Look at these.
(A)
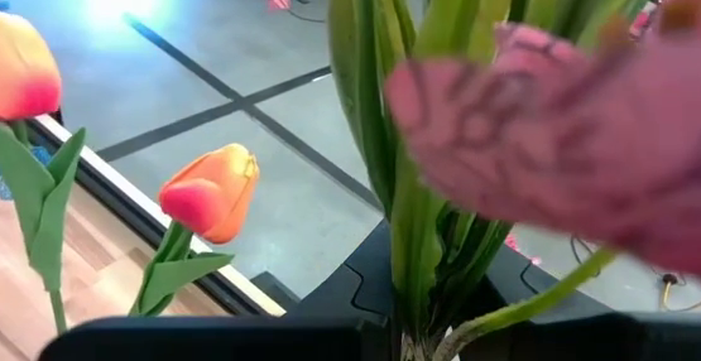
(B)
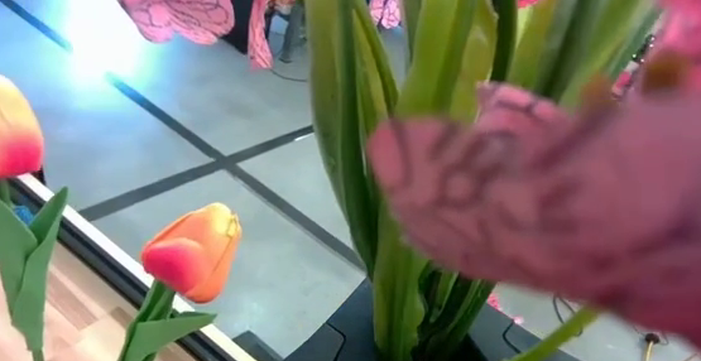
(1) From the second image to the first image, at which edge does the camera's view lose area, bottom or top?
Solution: top
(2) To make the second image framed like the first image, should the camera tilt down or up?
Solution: down
